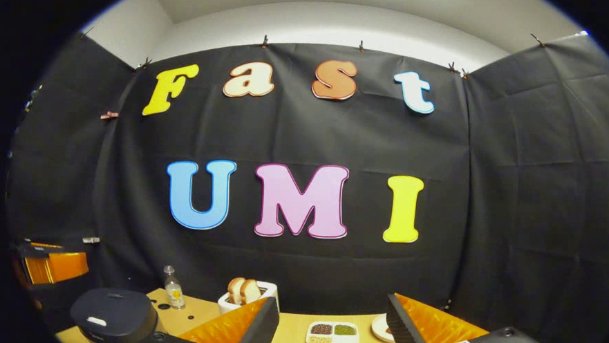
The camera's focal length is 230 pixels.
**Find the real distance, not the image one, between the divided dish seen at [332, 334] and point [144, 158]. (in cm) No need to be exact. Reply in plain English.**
The distance is about 106 cm.

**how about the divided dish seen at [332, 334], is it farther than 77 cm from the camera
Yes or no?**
no

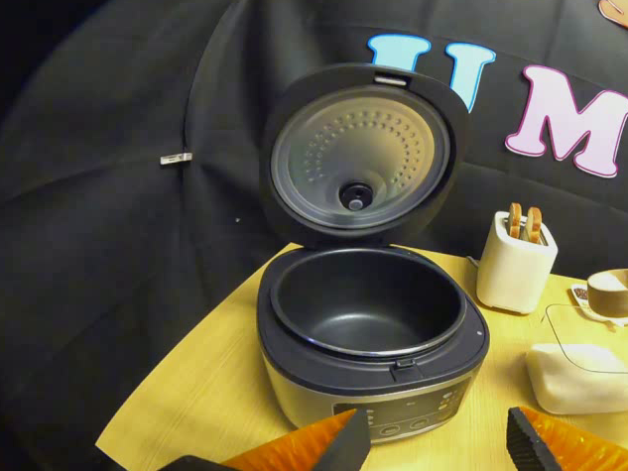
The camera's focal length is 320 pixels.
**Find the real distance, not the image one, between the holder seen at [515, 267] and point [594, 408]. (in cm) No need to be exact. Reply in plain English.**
The distance is about 31 cm.

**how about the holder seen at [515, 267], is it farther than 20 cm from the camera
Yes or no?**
yes

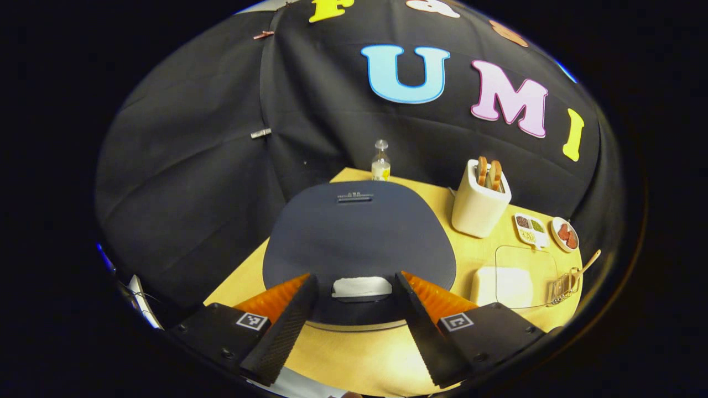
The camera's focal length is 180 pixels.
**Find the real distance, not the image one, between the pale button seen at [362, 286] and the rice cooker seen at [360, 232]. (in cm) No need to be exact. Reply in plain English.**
The distance is about 7 cm.

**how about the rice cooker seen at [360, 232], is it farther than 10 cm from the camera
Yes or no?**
yes

